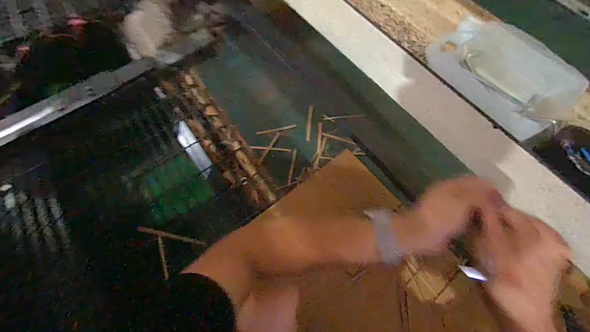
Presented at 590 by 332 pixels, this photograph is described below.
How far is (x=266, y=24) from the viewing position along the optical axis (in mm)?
964

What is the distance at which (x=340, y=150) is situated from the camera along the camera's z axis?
907 mm

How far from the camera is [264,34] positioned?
970 mm

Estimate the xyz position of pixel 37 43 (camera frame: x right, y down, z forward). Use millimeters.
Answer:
(-1045, -498, 1041)

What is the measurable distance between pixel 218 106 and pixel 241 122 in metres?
0.122

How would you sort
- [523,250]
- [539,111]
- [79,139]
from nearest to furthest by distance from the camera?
[523,250], [539,111], [79,139]

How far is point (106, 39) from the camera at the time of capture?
118.3 cm

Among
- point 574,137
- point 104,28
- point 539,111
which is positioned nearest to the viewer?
point 574,137

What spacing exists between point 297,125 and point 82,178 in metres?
0.765

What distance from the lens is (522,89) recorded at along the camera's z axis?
1.640ft

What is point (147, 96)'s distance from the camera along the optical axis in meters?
0.999

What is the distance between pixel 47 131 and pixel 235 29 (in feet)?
2.414

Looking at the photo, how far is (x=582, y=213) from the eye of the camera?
0.390 meters

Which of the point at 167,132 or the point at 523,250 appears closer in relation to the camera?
the point at 523,250

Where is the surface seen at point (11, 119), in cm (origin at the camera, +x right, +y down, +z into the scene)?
(-95.3, -15.6, 86.1)

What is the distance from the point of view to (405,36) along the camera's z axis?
55.7cm

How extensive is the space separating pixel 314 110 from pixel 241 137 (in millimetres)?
282

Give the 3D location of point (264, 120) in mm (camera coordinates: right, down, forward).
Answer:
(-113, -167, 950)

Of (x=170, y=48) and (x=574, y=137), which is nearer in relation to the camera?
(x=574, y=137)

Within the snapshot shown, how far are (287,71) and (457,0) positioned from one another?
54.0 centimetres

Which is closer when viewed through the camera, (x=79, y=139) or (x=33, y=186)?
(x=33, y=186)

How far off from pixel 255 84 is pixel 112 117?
1.783ft

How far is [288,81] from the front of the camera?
95.1 centimetres
